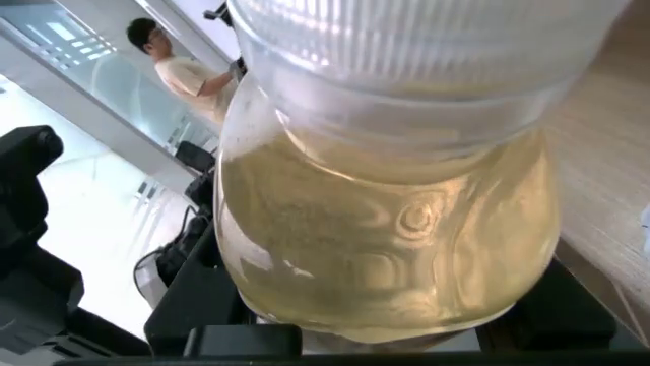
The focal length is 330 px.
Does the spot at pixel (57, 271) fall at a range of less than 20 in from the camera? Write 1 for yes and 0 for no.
1
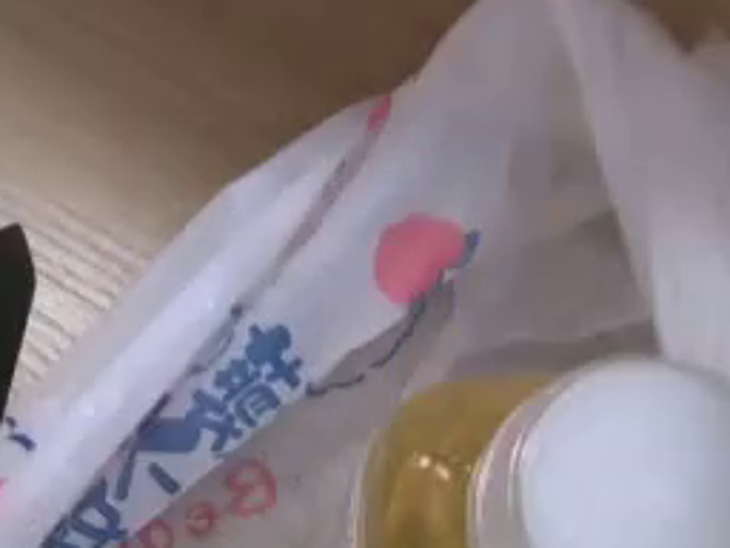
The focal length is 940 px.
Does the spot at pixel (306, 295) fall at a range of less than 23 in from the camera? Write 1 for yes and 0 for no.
1
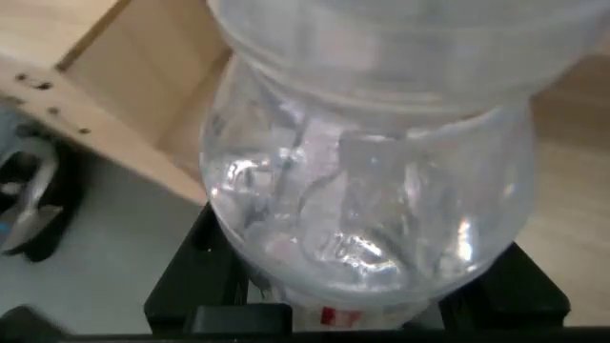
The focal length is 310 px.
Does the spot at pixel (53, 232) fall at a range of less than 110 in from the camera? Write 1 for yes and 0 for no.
1
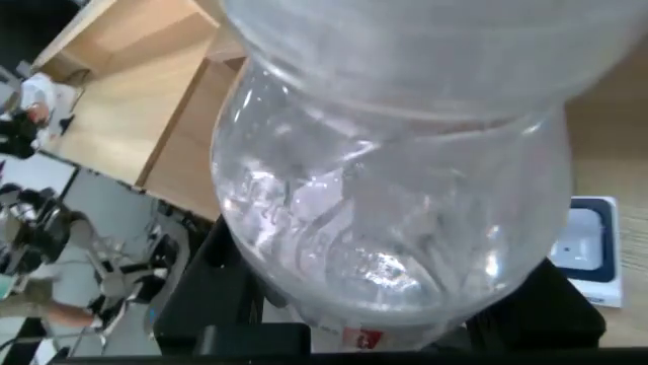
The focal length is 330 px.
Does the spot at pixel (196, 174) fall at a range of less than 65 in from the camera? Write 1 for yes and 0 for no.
1
